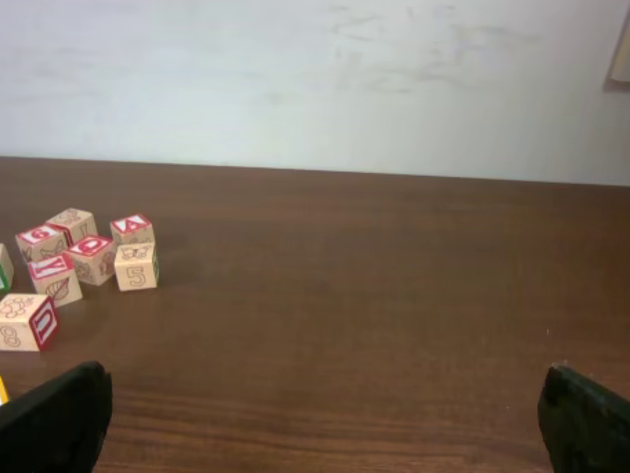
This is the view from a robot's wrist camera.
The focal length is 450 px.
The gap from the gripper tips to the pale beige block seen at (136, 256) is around 337 millimeters.
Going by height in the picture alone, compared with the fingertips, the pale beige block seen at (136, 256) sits higher.
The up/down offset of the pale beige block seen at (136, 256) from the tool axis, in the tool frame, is 117 millimeters down.
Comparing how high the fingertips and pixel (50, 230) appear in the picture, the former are lower.
